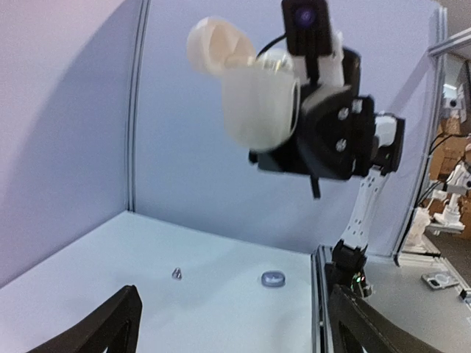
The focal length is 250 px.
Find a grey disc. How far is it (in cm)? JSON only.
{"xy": [272, 278], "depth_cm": 60.7}
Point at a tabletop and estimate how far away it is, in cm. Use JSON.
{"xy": [110, 257], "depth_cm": 61.5}
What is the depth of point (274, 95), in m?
0.076
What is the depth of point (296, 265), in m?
0.701
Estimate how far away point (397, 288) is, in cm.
58.7
